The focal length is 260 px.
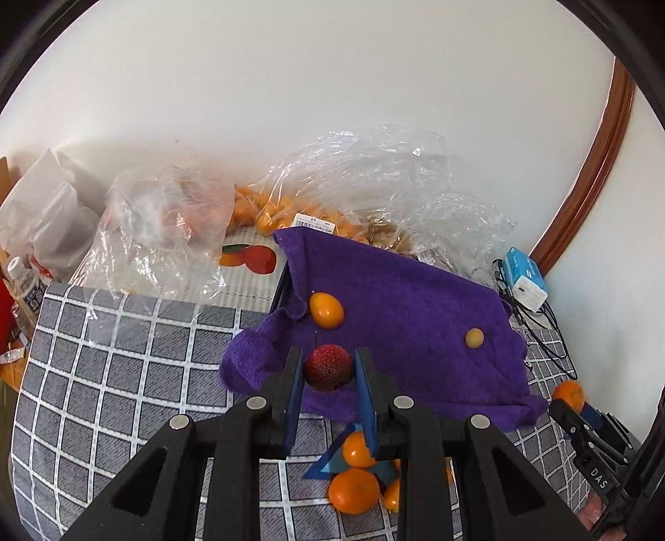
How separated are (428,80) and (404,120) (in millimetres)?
86

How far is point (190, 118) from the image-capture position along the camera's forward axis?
28.9 centimetres

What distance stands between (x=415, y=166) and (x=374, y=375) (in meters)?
0.37

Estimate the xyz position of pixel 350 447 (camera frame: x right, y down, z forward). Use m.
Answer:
(0.018, 0.124, 0.172)

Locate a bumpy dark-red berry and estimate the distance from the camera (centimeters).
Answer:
(328, 366), 10.6 centimeters

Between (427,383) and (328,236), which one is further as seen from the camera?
(328,236)

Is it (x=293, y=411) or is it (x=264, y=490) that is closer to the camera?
(x=293, y=411)

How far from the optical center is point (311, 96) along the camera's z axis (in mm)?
297

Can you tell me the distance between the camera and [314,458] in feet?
0.58

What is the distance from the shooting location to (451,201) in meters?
0.37

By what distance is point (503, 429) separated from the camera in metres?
0.22

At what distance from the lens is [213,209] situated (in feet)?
0.90

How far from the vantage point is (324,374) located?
10.6 centimetres

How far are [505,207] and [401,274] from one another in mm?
352

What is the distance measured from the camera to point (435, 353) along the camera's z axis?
28.0cm

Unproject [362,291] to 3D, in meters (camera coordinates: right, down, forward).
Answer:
(0.042, 0.003, 0.317)

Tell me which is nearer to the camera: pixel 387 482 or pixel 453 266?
pixel 387 482

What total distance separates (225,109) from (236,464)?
41.8 cm
